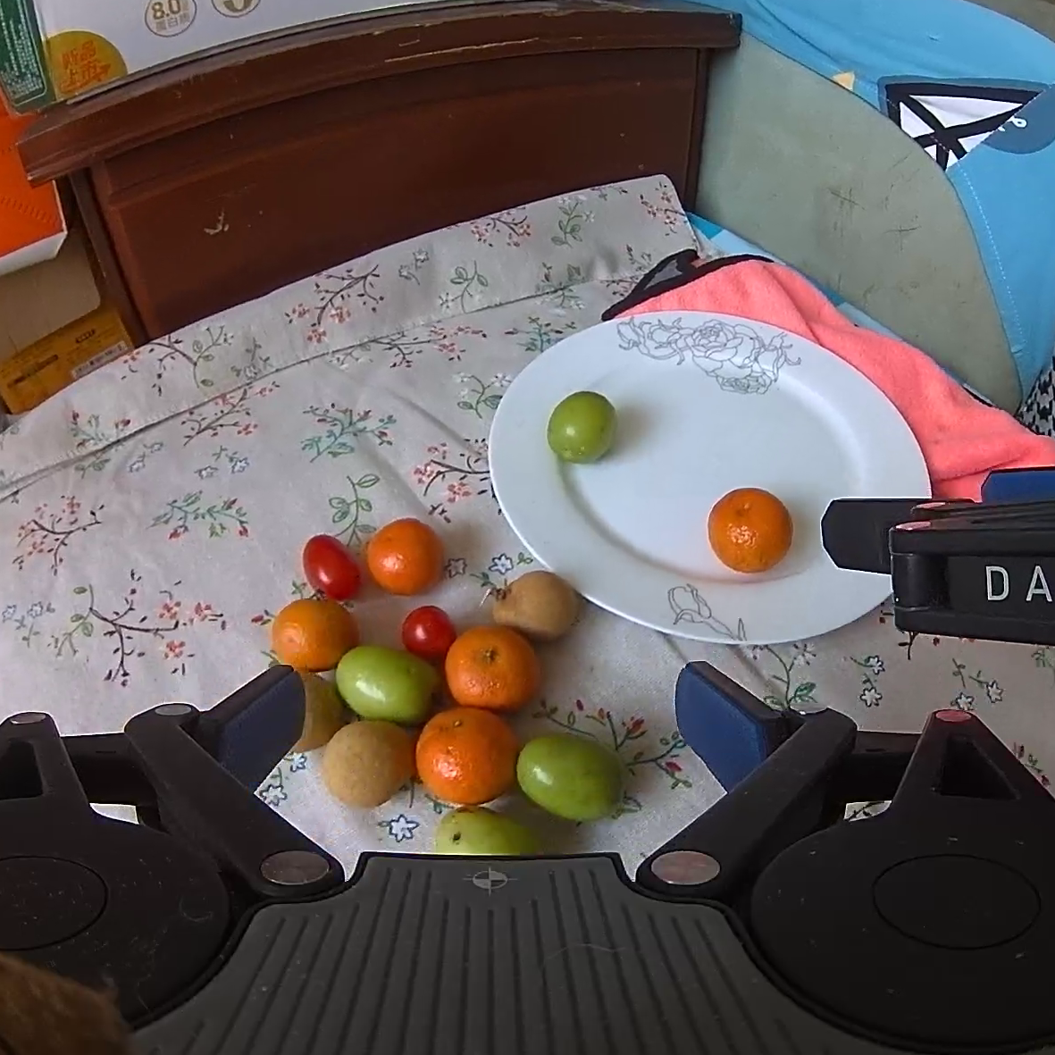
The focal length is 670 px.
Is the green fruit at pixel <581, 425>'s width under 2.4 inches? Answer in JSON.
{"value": true}
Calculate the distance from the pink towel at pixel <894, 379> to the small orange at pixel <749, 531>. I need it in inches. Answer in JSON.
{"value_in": 6.3}
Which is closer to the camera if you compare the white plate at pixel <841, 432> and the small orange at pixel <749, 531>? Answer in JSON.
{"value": "small orange"}
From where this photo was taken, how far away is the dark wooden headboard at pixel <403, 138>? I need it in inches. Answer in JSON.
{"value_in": 14.1}
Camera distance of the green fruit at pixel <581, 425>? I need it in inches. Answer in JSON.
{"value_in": 11.0}
